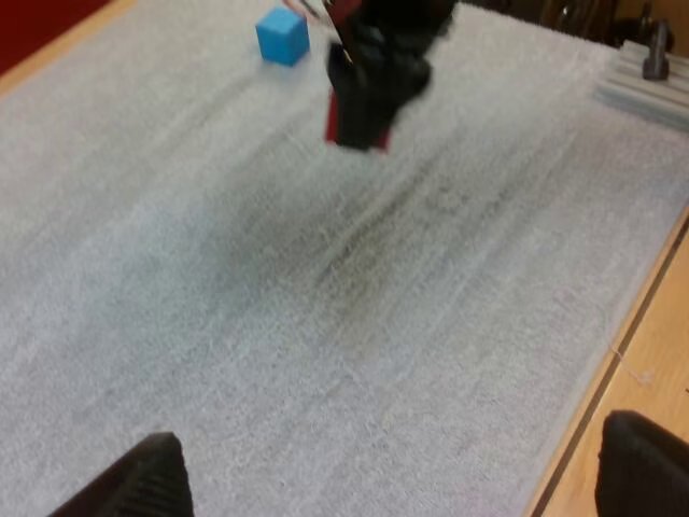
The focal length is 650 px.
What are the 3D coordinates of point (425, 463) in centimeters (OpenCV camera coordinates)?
(4.5, 13.0, 44.3)

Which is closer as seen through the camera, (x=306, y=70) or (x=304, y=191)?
(x=304, y=191)

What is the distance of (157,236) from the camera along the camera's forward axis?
22.98 inches

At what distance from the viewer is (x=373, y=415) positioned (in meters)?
0.466

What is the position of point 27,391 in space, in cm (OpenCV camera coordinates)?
(-25.0, 9.2, 50.0)

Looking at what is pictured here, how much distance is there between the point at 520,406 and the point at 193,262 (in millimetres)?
293

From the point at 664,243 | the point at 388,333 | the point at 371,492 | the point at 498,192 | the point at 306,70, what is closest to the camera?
the point at 371,492

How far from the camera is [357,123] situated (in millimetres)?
350

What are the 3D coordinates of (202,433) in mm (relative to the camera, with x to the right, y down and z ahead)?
(-110, 116, 468)

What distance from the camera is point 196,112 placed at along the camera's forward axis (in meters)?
0.683

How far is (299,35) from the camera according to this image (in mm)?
710

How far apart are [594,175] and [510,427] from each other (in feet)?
0.847

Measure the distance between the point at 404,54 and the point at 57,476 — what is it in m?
0.367

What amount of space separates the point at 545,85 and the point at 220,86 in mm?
339

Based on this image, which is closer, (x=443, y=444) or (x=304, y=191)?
(x=443, y=444)

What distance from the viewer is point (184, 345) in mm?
514

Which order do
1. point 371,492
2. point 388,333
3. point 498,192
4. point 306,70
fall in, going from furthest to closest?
point 306,70 > point 498,192 > point 388,333 > point 371,492

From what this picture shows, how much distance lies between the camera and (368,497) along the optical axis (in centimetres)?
43.2

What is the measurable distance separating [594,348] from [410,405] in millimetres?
143

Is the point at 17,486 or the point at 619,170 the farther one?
the point at 619,170

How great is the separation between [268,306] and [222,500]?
15.5cm

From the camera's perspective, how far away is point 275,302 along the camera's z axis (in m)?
0.531

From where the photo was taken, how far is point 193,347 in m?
0.512
